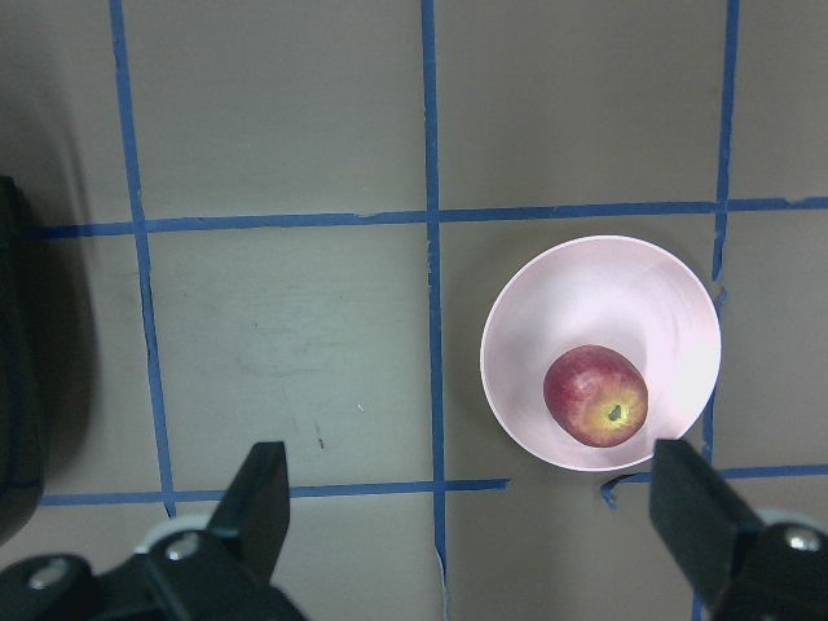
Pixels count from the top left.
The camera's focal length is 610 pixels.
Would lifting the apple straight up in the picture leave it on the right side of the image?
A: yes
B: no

A

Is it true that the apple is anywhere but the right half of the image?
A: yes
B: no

B

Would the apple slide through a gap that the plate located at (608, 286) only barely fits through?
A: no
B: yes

B

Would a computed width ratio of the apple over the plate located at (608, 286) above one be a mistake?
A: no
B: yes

B

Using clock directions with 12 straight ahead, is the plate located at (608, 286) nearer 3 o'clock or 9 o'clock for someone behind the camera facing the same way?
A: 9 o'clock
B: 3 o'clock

B

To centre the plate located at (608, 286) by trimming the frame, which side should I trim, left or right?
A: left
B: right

A

